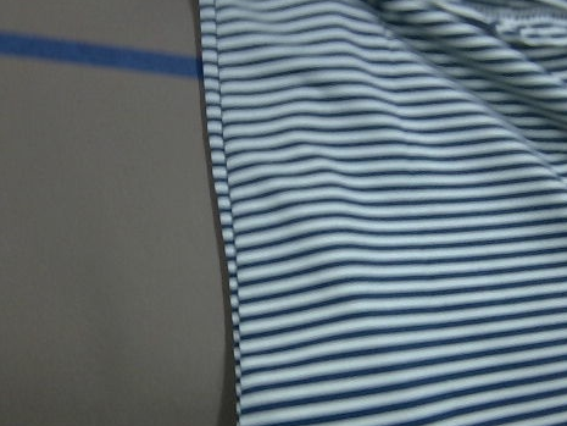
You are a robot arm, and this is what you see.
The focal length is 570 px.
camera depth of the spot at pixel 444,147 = 0.254 meters.
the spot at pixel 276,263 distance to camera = 0.215 meters.
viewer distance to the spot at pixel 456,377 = 0.226 meters.
